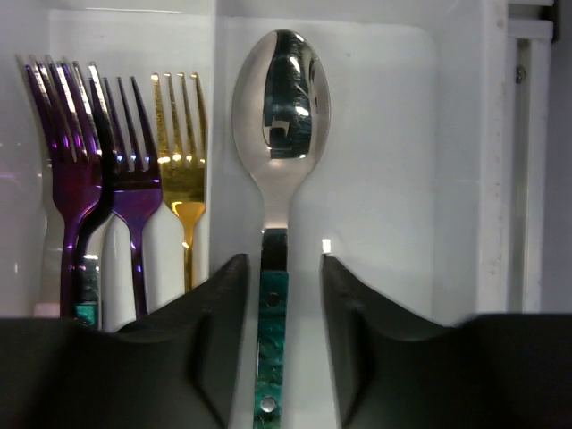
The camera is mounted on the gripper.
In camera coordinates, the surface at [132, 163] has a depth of 151 mm.
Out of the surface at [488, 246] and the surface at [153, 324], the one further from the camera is the surface at [488, 246].
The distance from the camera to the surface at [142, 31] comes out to 150 mm.
